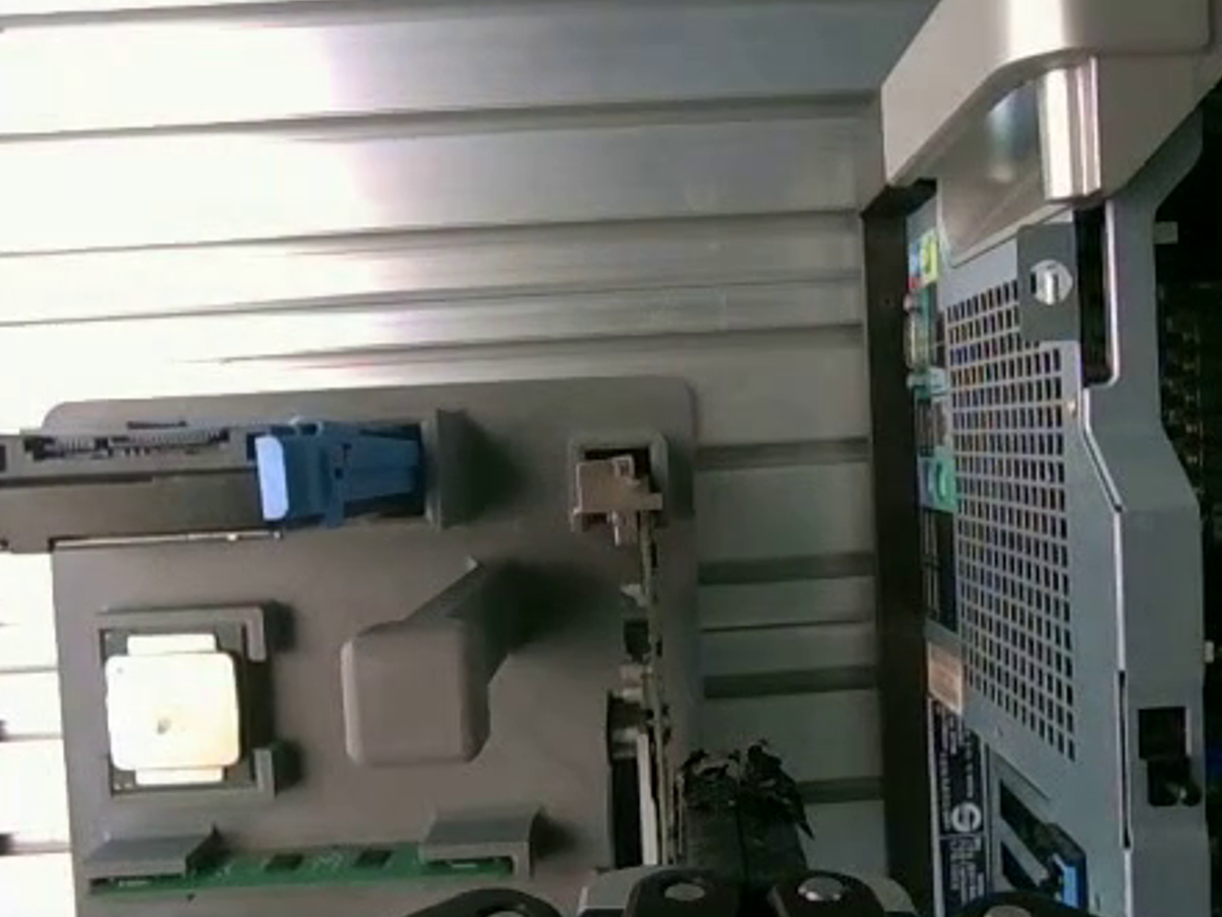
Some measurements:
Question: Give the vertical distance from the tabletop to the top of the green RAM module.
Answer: 31 mm

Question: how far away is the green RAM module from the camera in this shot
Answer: 356 mm

